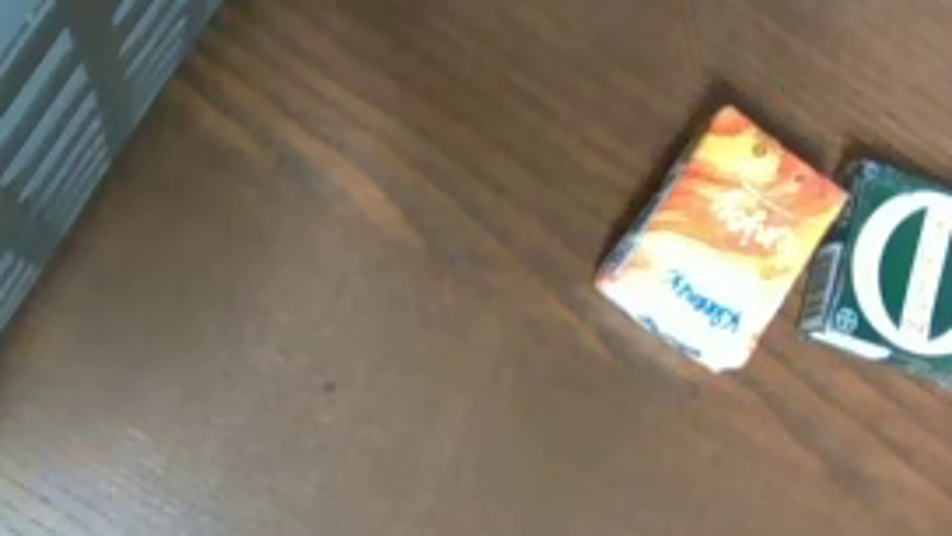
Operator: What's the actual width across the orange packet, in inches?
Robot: Best guess: 2.1 inches.
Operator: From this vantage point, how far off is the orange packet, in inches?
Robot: That's 14.5 inches.
